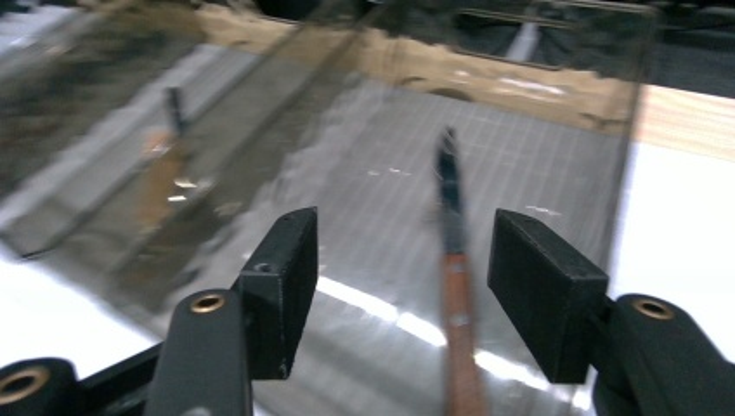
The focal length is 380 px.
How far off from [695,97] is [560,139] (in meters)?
0.123

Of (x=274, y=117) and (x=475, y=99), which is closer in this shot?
(x=274, y=117)

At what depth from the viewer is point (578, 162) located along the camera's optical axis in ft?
0.798

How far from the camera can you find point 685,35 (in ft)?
4.631

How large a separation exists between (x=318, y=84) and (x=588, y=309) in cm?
17.8

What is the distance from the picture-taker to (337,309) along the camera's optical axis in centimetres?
20.1

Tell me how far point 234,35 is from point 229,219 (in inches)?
10.35

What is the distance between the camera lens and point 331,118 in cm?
23.5

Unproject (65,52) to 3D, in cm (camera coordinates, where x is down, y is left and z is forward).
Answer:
(-11.8, 23.0, 28.5)

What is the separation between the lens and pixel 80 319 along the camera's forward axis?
212 mm

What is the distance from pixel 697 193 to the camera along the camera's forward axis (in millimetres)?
227

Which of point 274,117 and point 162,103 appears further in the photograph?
point 162,103

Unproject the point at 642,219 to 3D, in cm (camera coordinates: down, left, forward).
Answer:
(0.7, -16.2, 22.1)

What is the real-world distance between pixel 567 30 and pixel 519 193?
107 millimetres

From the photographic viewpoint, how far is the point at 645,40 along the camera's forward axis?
208 mm

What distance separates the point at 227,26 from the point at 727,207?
0.413m

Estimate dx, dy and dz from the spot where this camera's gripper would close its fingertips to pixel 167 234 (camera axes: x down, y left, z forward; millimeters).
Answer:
(4, 90, 39)

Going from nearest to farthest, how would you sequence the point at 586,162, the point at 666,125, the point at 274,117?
the point at 274,117 → the point at 586,162 → the point at 666,125

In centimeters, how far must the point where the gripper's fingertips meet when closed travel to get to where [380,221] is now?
11.9

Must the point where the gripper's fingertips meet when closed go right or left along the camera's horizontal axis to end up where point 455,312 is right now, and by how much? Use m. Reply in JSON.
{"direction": "right", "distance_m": 0.035}

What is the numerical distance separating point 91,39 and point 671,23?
75.27 inches

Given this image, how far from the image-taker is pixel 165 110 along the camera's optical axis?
0.323 meters

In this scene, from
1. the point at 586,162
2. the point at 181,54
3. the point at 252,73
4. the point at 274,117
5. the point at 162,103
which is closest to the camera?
the point at 274,117

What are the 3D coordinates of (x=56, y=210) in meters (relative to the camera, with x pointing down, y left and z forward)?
(0.002, 0.222, 0.267)

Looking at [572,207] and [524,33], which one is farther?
[524,33]

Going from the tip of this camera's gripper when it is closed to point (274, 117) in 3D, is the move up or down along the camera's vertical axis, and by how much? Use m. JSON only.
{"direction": "up", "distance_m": 0.051}

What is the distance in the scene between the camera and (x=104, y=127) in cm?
31.2
